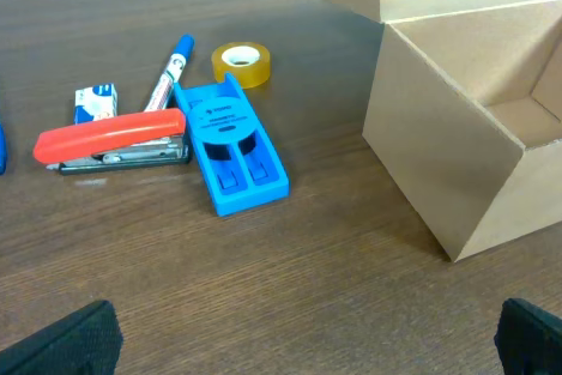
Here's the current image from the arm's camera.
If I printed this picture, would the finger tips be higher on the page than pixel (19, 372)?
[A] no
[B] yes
[B] yes
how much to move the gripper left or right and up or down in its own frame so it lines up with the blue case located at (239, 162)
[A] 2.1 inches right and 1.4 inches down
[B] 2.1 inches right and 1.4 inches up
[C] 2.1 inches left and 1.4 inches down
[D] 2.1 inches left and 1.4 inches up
[C] 2.1 inches left and 1.4 inches down
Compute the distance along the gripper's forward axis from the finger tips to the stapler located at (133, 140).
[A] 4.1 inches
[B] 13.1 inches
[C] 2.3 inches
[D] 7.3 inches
[D] 7.3 inches
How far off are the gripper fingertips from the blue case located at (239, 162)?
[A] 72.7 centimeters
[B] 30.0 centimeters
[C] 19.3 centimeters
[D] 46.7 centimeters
[C] 19.3 centimeters
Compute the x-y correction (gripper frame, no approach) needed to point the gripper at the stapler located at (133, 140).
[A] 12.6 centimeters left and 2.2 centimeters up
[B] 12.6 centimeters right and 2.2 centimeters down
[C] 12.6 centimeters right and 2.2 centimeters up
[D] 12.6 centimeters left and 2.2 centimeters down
[D] 12.6 centimeters left and 2.2 centimeters down
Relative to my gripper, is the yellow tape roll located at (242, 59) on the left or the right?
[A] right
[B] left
[B] left
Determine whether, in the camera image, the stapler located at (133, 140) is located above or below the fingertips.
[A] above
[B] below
[A] above
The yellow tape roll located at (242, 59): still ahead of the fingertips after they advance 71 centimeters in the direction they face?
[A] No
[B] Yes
[A] No
